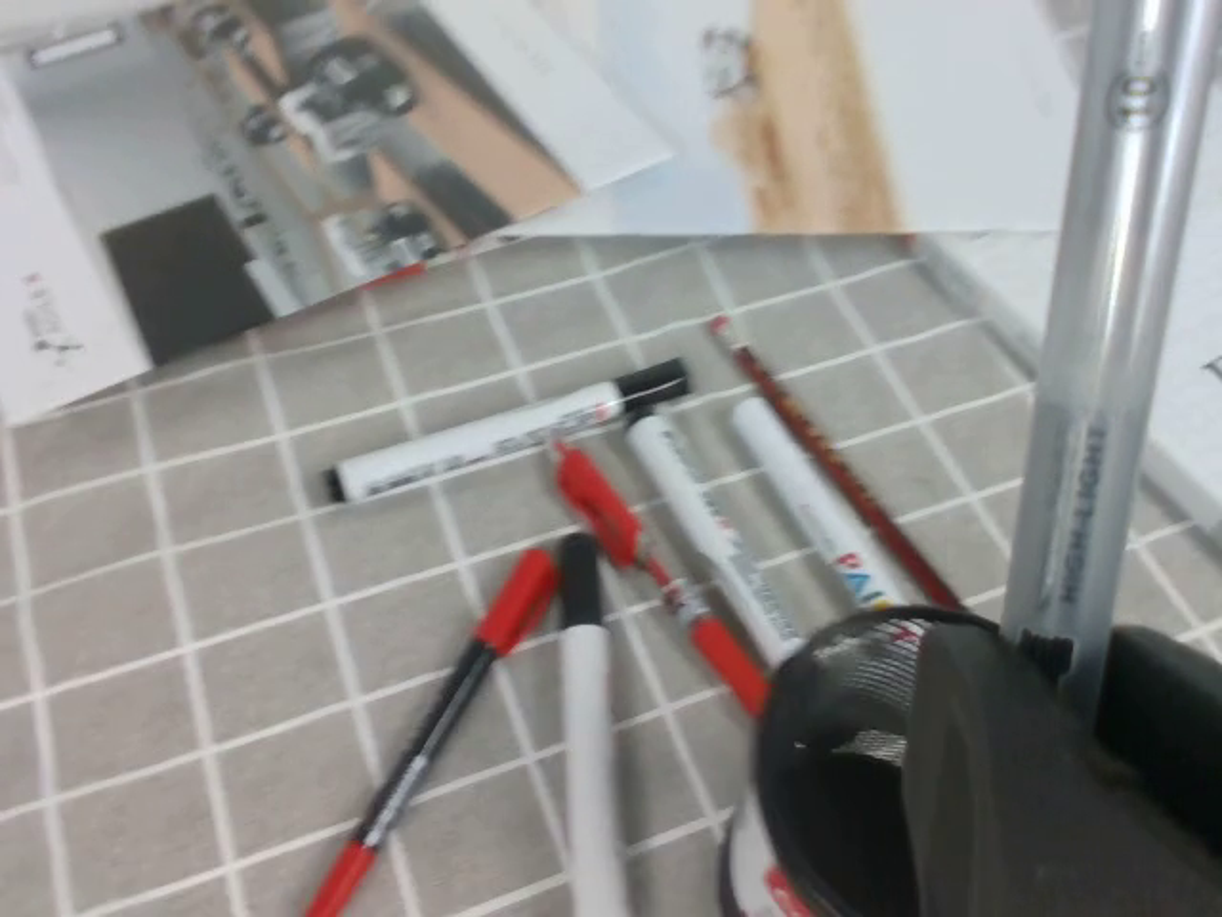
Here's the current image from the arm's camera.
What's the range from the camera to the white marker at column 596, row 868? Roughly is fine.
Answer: 0.34 m, roughly.
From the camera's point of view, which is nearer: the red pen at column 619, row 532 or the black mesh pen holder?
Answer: That would be the black mesh pen holder.
